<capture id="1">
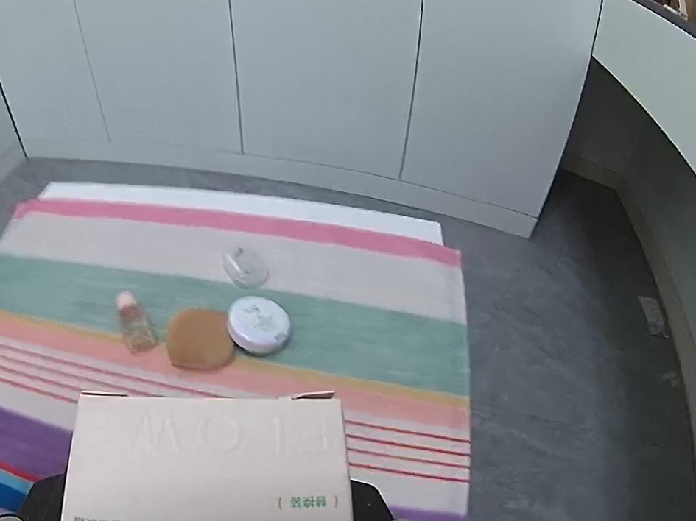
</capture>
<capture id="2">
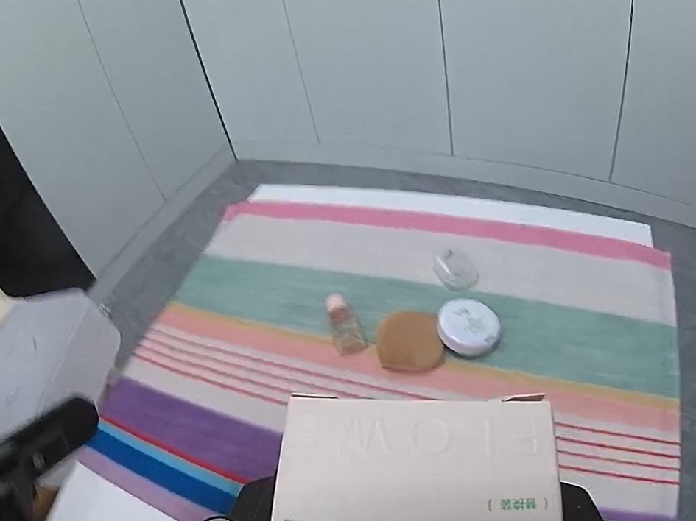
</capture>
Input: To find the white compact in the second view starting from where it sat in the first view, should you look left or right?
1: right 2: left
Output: 1
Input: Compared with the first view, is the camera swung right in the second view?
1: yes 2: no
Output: 2
